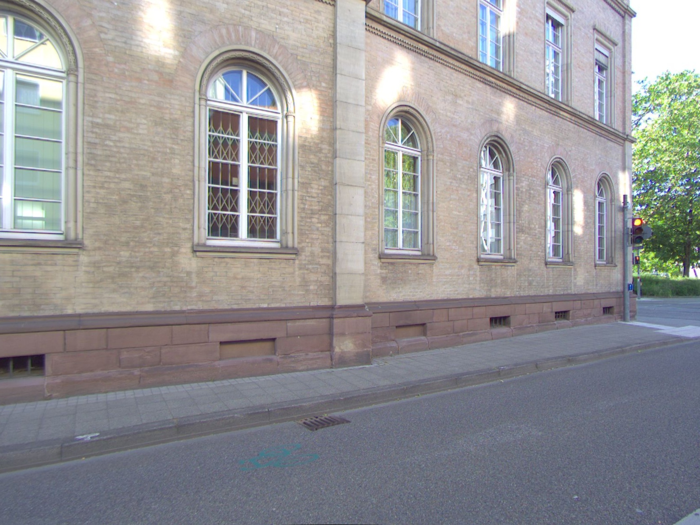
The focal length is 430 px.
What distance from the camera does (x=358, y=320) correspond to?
22.9ft

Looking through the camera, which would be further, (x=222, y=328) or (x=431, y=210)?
(x=431, y=210)

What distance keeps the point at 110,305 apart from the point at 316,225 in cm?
309

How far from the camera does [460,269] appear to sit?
947cm

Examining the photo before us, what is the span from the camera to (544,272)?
11.7 m

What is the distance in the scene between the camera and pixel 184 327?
18.8ft

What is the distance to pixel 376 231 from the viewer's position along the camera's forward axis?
785 centimetres

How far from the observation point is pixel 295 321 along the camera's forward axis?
6544 millimetres

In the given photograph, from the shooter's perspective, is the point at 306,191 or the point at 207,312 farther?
the point at 306,191

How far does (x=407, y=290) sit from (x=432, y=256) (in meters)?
0.93

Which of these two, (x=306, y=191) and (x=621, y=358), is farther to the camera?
(x=621, y=358)

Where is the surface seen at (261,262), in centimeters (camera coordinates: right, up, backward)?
(-132, 0, -639)

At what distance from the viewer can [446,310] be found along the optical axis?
898 cm

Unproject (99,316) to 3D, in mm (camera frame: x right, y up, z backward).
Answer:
(-3132, -650, -5293)

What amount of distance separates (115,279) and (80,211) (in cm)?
90

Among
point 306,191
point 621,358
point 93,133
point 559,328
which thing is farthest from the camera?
point 559,328

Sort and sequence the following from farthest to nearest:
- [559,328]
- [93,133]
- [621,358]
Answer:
1. [559,328]
2. [621,358]
3. [93,133]

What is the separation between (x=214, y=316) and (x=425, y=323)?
4.31 metres

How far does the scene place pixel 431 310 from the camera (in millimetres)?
8703

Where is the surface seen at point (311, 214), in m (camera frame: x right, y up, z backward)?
(-0.61, 0.73, -6.81)

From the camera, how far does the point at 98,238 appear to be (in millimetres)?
5312

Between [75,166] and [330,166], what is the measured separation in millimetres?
3578

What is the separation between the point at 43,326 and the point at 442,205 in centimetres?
713
